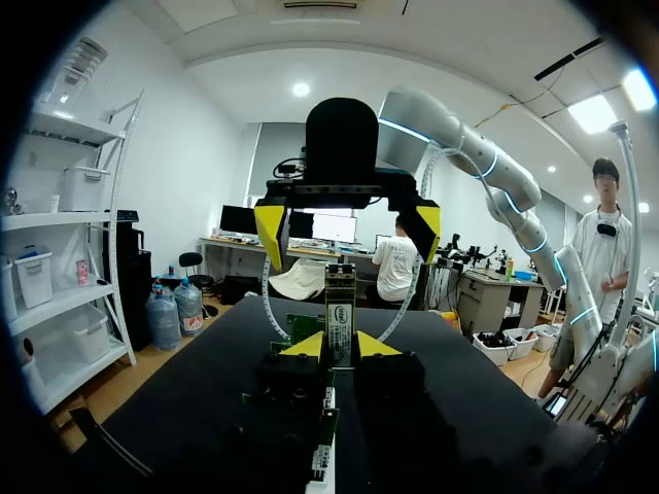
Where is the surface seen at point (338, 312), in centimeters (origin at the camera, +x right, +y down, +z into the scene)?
(-0.1, 3.3, 11.4)

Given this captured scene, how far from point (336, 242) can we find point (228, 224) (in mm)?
1501

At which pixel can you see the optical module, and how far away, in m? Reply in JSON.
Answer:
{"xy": [339, 304], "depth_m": 0.114}

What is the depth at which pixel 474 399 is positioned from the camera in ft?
0.869

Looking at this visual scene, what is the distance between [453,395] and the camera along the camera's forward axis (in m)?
0.288

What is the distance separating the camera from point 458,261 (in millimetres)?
2059

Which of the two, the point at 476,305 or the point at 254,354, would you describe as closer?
the point at 254,354

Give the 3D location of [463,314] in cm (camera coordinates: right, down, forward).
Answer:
(124.4, 62.8, 185.3)

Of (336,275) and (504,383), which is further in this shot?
(504,383)

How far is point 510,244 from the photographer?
9.207 ft

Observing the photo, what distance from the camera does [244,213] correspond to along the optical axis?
2.683 meters

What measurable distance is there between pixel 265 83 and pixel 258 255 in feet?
7.429

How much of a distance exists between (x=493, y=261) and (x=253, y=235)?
11.428ft

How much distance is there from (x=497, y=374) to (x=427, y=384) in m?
0.187

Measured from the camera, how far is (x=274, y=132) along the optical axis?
292.5cm

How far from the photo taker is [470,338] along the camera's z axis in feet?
5.455

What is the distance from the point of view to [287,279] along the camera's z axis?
216.0 cm

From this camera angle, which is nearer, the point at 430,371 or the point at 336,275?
the point at 336,275
